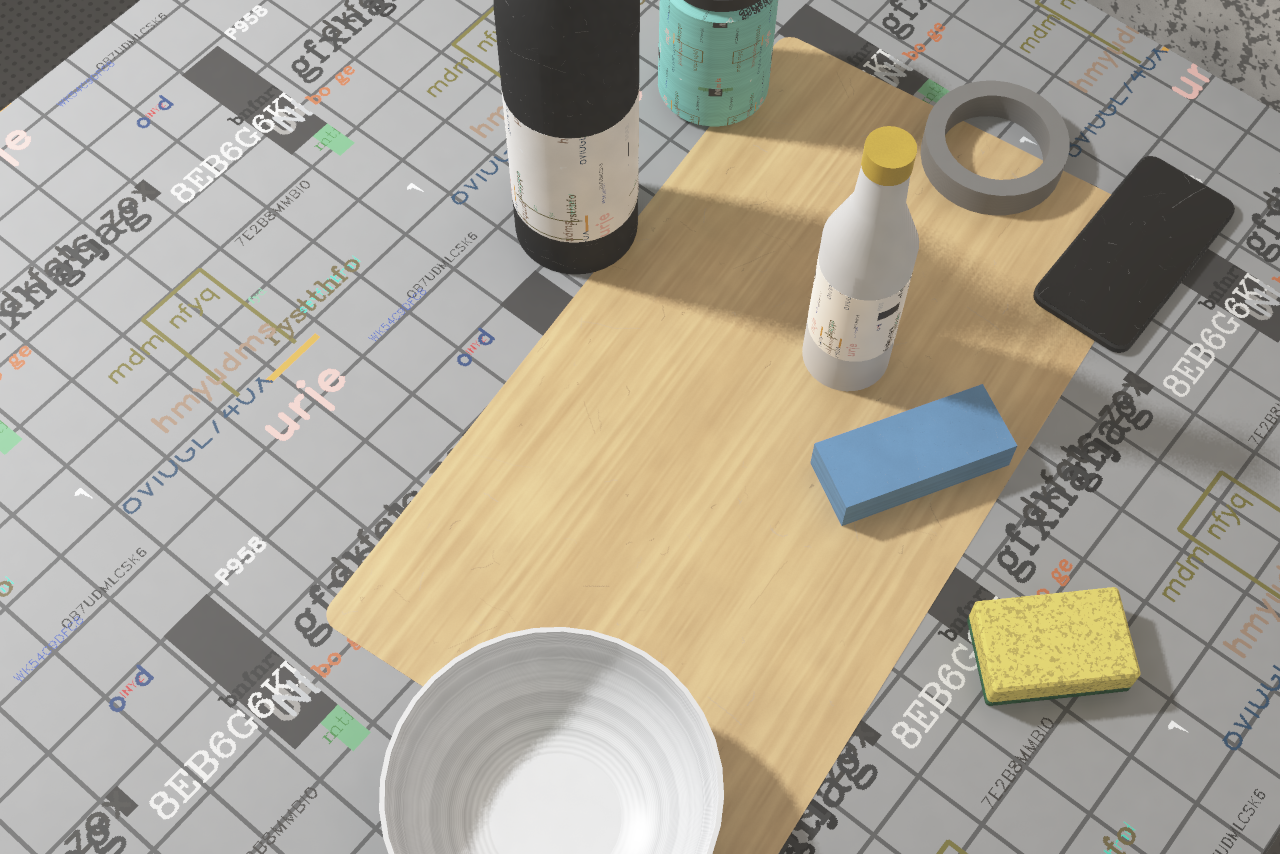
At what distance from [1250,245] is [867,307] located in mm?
336

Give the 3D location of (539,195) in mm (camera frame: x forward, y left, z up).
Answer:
(1147, 67, 153)

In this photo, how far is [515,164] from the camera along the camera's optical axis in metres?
1.142

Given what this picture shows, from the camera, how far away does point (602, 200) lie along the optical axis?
1151 millimetres

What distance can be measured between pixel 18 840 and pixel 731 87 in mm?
687

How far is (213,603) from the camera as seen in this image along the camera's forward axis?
1.102 metres

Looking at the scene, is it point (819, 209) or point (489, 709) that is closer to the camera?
point (489, 709)

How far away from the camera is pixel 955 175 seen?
1.234 meters

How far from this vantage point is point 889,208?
40.00 inches

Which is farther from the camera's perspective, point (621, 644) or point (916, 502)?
point (916, 502)

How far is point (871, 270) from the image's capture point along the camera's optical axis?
3.449ft

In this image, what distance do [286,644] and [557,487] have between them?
0.201 m

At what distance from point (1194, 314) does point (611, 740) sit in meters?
0.511

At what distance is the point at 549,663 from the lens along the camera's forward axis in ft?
3.430

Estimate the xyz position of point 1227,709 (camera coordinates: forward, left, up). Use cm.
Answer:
(107.3, -36.4, -17.5)

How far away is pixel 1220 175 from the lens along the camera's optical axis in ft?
4.154
